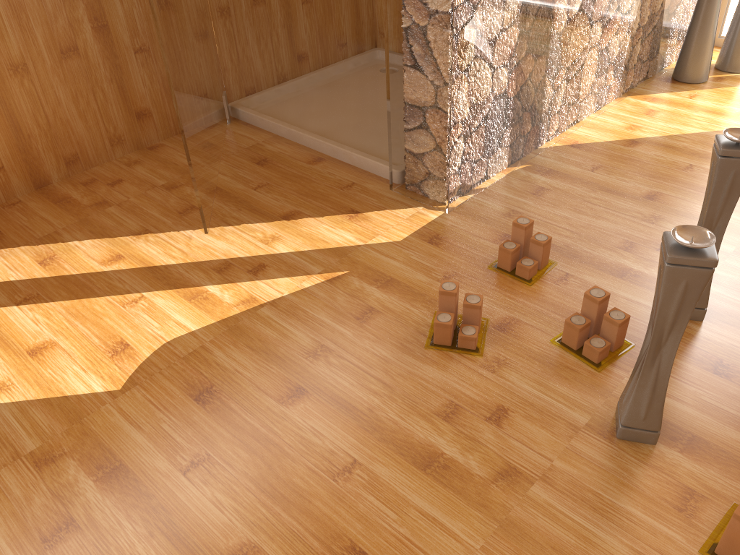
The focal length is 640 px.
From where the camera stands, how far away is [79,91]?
230 centimetres

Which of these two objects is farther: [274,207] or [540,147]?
[540,147]

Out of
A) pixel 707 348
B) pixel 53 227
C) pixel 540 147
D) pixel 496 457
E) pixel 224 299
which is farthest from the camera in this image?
pixel 540 147

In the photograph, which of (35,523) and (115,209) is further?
(115,209)

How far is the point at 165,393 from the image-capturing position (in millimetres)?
1480

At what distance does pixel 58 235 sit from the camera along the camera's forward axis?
206cm

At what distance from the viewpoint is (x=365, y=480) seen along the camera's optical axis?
1.26m

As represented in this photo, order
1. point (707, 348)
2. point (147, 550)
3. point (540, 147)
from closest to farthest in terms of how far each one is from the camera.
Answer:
point (147, 550), point (707, 348), point (540, 147)

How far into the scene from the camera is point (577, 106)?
2.43m

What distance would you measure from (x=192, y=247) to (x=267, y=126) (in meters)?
0.85

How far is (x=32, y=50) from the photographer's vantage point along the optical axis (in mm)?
2134

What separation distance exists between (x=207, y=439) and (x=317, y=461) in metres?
0.25

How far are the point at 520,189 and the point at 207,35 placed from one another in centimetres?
128

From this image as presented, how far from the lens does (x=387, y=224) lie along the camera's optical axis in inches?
79.5

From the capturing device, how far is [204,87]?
86.2 inches

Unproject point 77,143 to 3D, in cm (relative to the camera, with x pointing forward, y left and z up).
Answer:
(236, 108, 49)

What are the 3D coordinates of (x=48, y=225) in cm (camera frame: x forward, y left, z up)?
(212, 106, 17)

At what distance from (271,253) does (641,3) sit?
1.77 metres

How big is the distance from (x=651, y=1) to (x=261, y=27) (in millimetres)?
1597

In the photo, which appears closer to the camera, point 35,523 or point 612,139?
point 35,523

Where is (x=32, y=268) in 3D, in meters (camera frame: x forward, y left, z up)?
(1.92, 1.01, 0.03)

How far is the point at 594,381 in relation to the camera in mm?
1444

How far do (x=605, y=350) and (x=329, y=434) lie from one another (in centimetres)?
66
